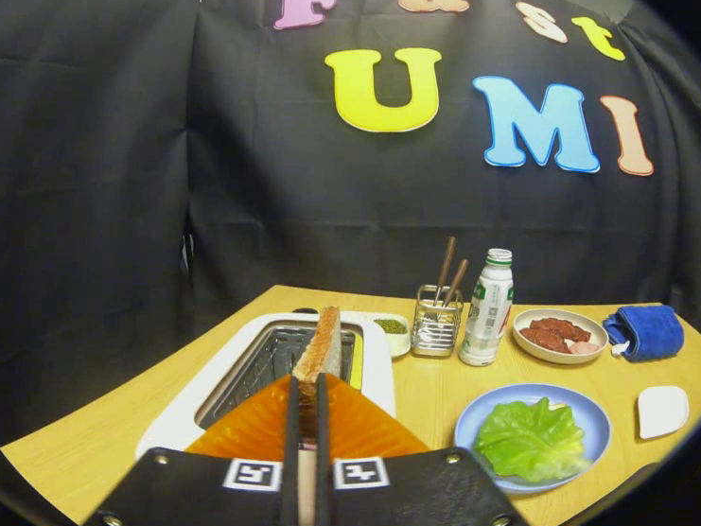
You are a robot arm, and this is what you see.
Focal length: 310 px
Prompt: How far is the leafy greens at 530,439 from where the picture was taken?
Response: 0.233 meters.

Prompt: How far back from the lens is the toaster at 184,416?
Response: 0.122 meters.

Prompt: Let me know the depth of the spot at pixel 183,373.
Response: 0.395 meters.

